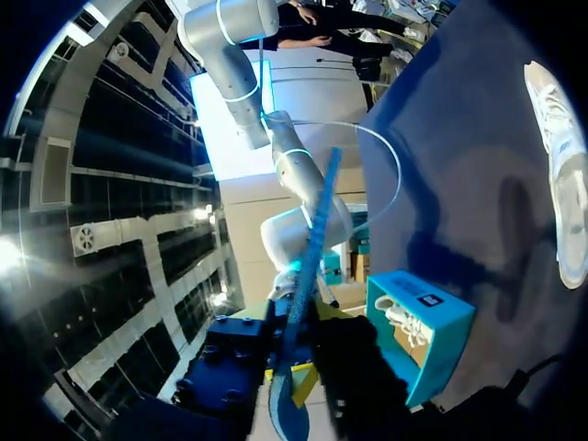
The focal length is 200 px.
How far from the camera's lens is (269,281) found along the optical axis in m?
2.504

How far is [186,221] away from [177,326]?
2951 millimetres

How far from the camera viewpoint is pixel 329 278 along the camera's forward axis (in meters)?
1.773

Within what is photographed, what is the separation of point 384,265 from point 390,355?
0.381m

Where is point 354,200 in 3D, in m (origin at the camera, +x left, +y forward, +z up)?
(-0.728, 2.177, 0.286)

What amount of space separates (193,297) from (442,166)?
19.627 feet

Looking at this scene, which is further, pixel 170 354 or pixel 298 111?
pixel 170 354

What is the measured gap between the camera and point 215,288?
19.725ft

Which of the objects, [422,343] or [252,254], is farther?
[252,254]

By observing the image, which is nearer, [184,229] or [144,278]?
[144,278]

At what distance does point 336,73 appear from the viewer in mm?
1787

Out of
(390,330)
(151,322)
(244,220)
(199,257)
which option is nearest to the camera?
(390,330)

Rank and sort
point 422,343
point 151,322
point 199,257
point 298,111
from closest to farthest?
1. point 422,343
2. point 298,111
3. point 151,322
4. point 199,257

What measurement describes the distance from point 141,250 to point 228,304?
4.063m

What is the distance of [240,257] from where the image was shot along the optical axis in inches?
94.69

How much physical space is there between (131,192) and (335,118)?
417.4 cm

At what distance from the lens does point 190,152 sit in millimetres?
5103

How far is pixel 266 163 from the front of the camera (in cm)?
172.6

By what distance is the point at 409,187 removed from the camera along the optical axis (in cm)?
52.7

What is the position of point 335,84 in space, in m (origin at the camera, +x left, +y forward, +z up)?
(-0.524, 1.832, 1.671)

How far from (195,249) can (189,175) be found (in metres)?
2.244

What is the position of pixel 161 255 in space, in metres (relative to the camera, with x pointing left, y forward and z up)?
(3.177, 3.923, -0.746)

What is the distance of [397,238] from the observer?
0.635m
